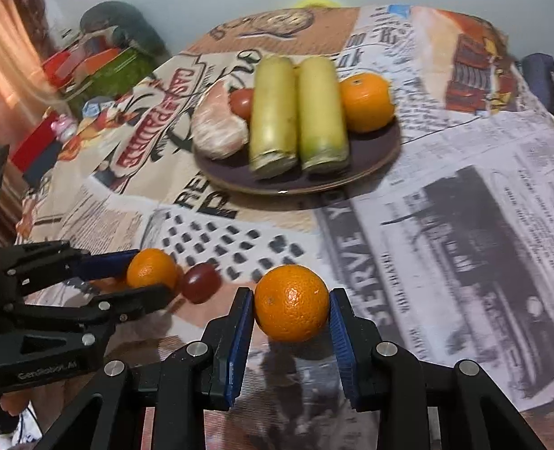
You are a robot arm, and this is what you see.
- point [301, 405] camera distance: 4.9 in
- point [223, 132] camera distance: 8.9 in
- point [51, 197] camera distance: 13.3 in
